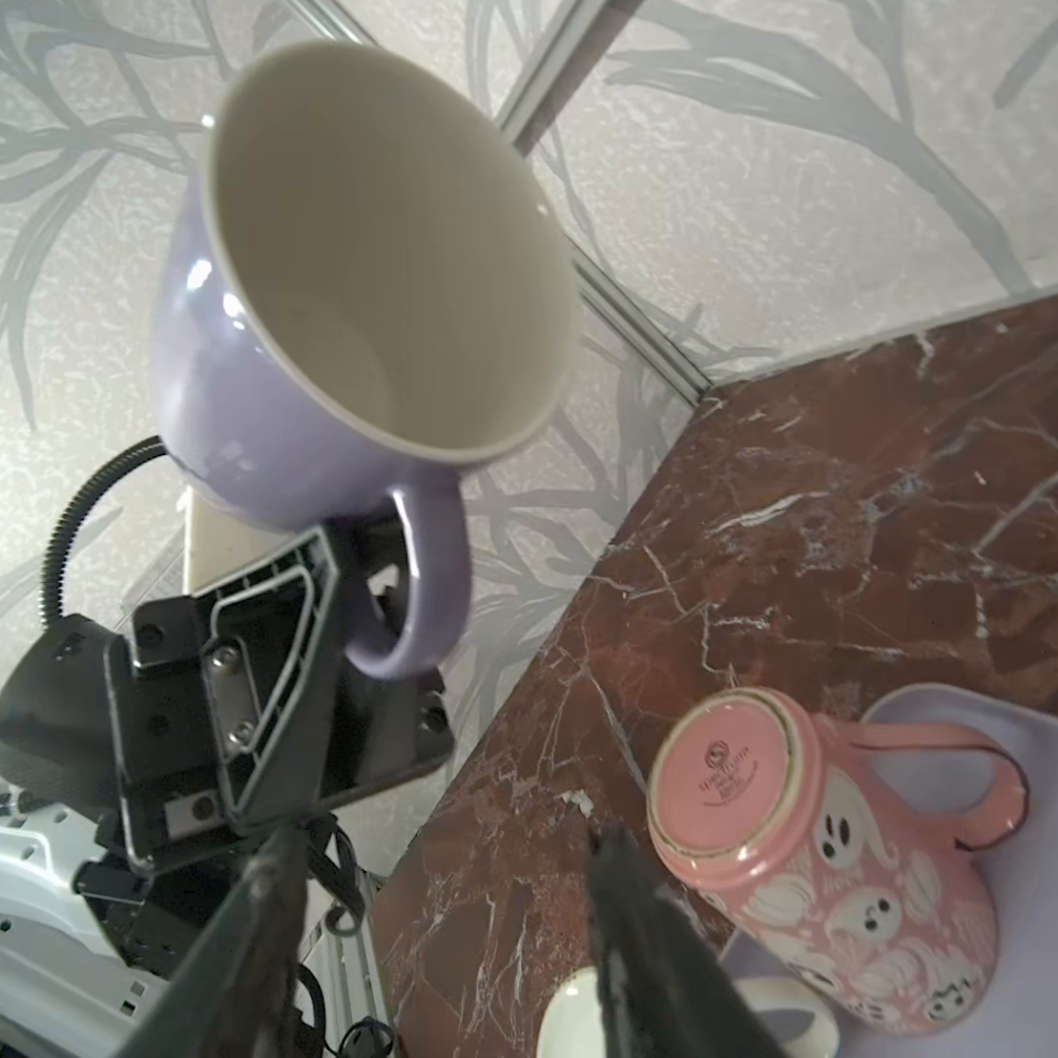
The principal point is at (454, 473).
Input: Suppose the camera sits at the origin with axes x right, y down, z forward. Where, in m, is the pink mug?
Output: (0.144, 0.130, 0.239)
